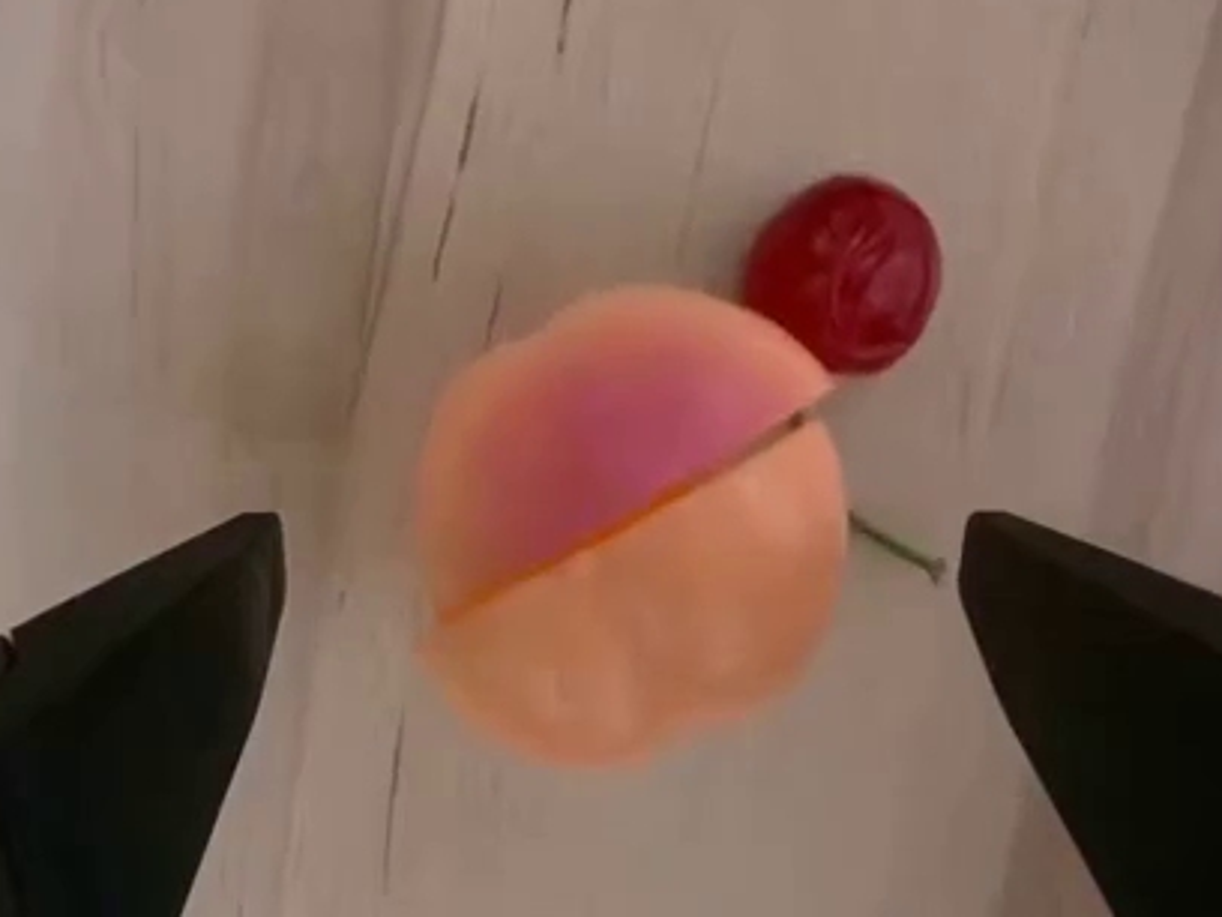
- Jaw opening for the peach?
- It's about 4.7 centimeters across.
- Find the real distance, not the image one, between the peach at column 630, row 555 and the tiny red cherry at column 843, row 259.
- The distance is about 5.0 centimeters.
